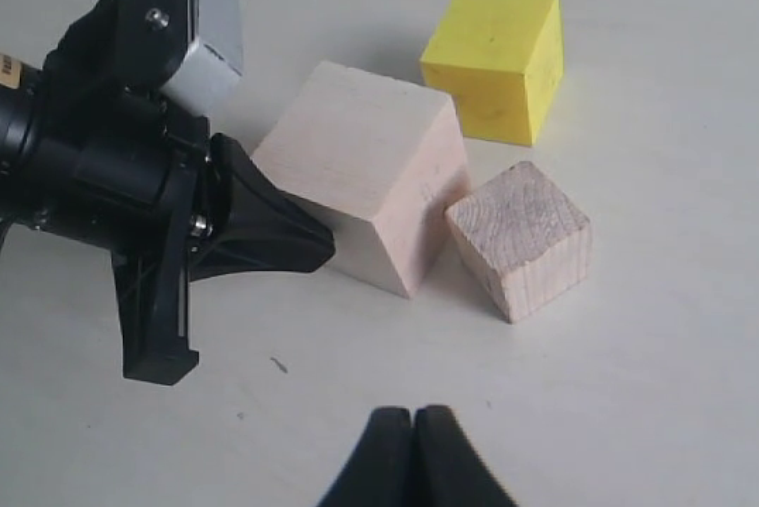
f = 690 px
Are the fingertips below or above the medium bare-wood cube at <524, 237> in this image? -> below
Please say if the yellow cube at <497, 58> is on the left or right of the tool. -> right
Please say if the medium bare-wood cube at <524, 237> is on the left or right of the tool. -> right
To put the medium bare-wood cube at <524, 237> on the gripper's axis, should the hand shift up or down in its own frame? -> down
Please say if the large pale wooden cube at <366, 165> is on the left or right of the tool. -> left
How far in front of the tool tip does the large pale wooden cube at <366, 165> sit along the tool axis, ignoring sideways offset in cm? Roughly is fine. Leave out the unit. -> 22
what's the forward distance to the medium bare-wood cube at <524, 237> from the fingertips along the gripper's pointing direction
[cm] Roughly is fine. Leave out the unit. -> 20
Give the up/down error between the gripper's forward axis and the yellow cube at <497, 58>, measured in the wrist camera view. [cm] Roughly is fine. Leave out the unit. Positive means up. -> 5
